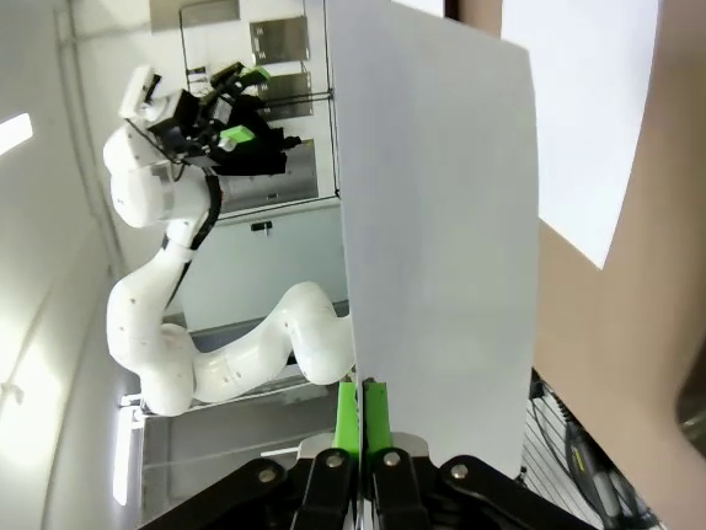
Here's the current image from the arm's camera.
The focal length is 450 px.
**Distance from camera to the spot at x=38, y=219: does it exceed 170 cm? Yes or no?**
Yes

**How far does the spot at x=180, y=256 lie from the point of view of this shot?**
Close to 78.8 cm.

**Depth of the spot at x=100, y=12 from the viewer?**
303.0 cm or so.

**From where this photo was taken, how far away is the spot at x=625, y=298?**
It's 34.3 cm away.

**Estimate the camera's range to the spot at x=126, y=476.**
It's roughly 310.2 cm from the lens.

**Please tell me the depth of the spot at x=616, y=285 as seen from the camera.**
35.2 cm.

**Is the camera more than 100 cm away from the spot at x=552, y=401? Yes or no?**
No

